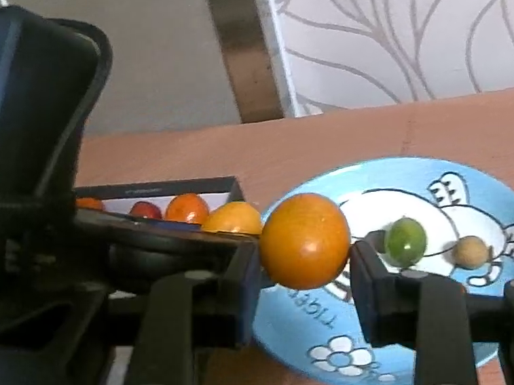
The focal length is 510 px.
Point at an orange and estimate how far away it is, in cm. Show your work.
Pixel: (306, 232)
Edge pixels: (304, 194), (304, 289)
Size in the image = 289 - 194 = 95 px
True size ≈ 2.8 cm
Distance = focal length × true size / size in the image = 510 × 2.8 / 95 = 15.0 cm
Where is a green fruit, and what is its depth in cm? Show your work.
Pixel: (404, 241)
Edge pixels: (392, 225), (420, 260)
Size in the image = √((420 - 392)² + (260 - 225)²) = 45 px
True size ≈ 3.1 cm
Distance = focal length × true size / size in the image = 510 × 3.1 / 45 = 35.1 cm
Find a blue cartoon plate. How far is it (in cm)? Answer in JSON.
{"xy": [310, 330], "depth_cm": 30.8}
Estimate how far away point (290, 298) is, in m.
0.334
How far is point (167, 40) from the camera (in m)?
0.578
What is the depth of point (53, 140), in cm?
12.0
